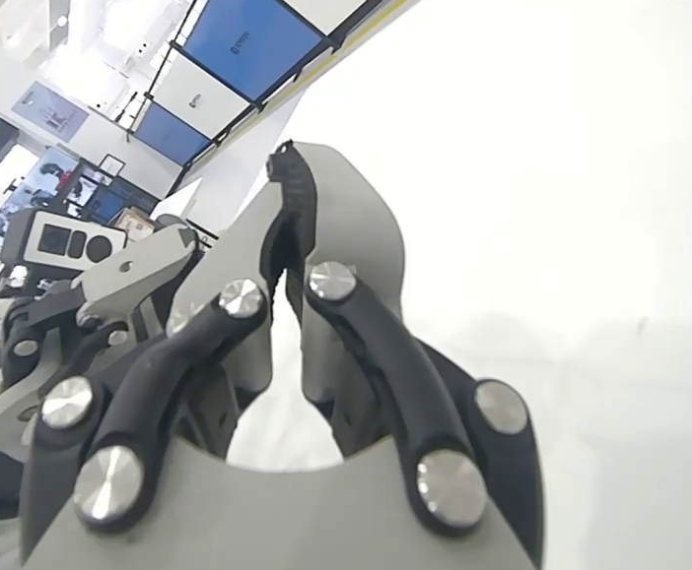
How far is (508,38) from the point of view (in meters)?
0.32

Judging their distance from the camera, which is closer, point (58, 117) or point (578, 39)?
point (578, 39)

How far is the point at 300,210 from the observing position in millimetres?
109

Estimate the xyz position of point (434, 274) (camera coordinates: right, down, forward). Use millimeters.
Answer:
(51, -10, 271)

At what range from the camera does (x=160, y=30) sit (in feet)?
16.24

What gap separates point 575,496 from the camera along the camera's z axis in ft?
0.56

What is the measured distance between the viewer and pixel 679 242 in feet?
0.58

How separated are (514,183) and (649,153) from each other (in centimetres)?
6.5

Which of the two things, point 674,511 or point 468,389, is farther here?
point 674,511

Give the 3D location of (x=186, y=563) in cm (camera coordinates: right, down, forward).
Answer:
(-1.9, 3.2, 6.0)

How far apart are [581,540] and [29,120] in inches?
188.50

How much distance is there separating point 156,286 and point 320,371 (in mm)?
109

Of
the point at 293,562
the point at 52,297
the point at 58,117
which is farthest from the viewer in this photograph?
the point at 58,117

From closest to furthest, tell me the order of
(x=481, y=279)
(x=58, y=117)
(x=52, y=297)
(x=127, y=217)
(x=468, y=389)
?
(x=468, y=389)
(x=52, y=297)
(x=481, y=279)
(x=127, y=217)
(x=58, y=117)

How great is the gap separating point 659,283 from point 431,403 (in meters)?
0.14

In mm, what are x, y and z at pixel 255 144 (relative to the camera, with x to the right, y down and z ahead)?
(-697, -1138, 3367)

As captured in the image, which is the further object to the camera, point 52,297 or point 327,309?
point 52,297

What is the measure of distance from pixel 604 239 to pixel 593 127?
0.07 meters

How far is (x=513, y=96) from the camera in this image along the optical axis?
11.16 inches

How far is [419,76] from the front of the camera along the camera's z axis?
1.316 ft

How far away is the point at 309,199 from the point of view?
0.350ft

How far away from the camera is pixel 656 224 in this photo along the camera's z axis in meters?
0.19
